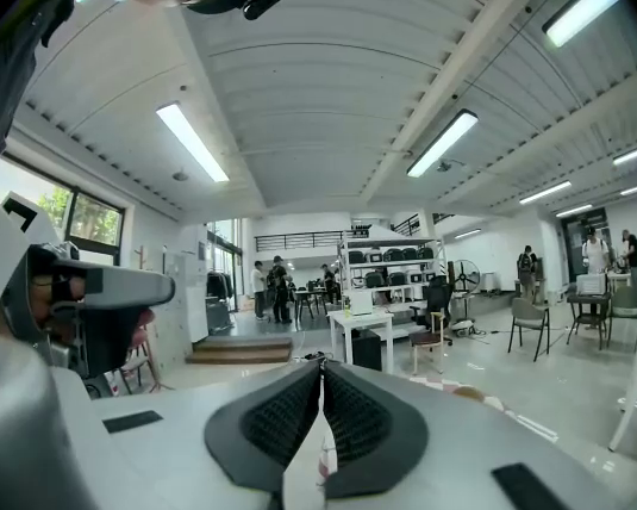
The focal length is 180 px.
### Identify the one closer to the camera: pixel (385, 198) or pixel (291, 344). Reply in plain English.
I'd say pixel (291, 344).

### does pixel (197, 340) exceed 5.1 m in distance from the camera
No

### what is distance between pixel (385, 198) and pixel (197, 340)
Use metres. Round it. Reply in plain English.
Best guess: 4.7 m.

### For this image, determine the depth of pixel (375, 168). Use metres. Round it. Reply in plain English.
About 2.7 m from the camera.

